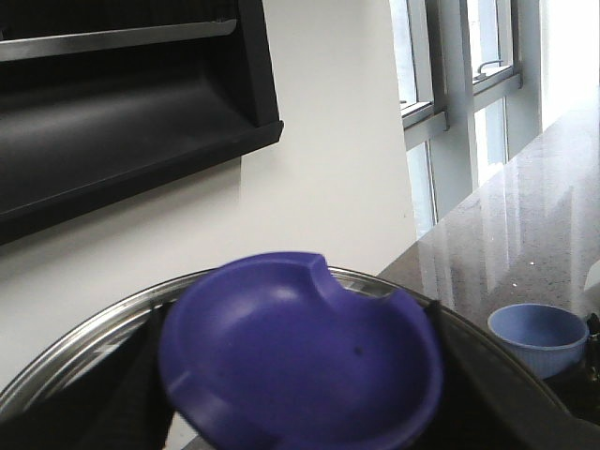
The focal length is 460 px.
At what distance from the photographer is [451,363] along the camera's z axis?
8.5 cm

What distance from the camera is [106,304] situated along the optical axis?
0.443 m

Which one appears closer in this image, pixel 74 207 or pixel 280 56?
pixel 74 207

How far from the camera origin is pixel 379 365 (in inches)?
3.57

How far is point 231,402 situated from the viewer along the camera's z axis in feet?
0.274

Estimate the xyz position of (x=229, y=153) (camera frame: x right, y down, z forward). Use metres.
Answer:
(-0.071, -0.053, 0.460)

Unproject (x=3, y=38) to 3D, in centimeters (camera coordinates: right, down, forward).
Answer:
(-21.2, -12.0, 33.2)

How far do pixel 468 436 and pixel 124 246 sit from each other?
42.4cm

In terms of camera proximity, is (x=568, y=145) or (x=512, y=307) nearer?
(x=512, y=307)

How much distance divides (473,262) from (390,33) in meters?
0.409

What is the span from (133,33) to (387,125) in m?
0.506

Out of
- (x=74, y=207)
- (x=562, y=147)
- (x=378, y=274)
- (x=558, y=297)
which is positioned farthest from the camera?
(x=562, y=147)

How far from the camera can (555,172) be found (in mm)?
1129

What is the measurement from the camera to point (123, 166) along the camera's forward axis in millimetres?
385

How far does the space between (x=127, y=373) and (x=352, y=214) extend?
0.672 m

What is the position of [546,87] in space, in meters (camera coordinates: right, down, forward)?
(1.241, -0.600, 2.357)

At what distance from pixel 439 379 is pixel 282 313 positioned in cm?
3.4

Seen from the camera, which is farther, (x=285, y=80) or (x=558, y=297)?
(x=558, y=297)

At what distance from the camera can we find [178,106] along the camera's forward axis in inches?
17.73

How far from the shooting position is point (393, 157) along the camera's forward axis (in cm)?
81.5

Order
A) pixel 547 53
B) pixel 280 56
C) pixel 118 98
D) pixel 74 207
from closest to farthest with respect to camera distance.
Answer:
pixel 74 207 < pixel 118 98 < pixel 280 56 < pixel 547 53

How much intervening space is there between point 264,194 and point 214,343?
1.636 feet

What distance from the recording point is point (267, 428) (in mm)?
79
